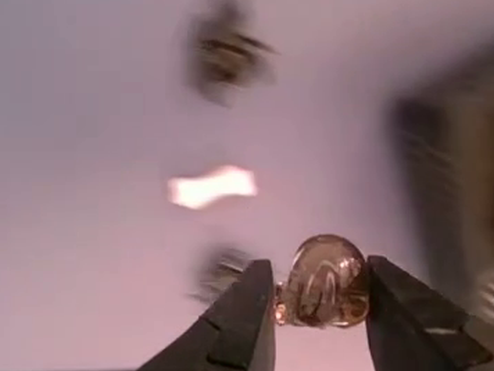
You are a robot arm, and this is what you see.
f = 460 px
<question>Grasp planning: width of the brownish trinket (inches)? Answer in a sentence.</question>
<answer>I'd put it at 0.7 inches.</answer>
